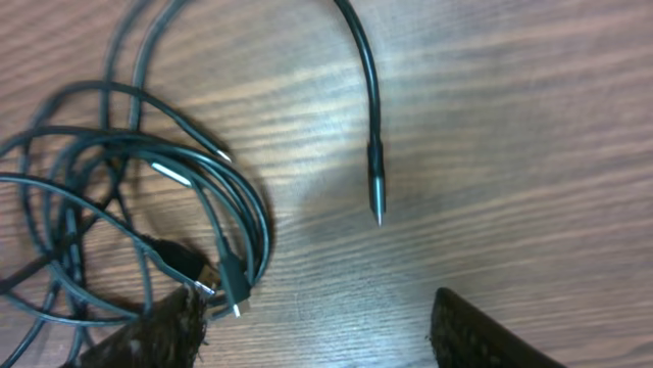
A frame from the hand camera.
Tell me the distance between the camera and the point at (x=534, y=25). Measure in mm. 149
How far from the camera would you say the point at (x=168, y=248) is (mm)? 189
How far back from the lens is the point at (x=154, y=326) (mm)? 69
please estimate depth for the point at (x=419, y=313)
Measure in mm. 177
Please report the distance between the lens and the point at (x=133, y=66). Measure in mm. 180
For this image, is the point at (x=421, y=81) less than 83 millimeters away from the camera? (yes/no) No.
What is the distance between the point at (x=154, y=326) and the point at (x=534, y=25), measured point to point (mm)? 185
